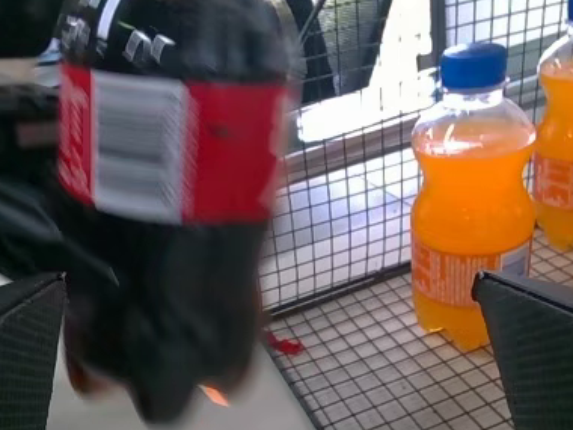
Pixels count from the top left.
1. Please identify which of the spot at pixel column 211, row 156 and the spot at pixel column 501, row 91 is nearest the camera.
The spot at pixel column 211, row 156.
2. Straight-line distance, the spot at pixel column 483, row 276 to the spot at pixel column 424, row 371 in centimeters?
25.1 cm.
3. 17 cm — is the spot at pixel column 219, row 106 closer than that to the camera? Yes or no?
Yes.
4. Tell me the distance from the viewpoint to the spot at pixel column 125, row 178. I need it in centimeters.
13.1 cm.
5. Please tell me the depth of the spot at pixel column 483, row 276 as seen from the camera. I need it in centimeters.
10.7 cm.
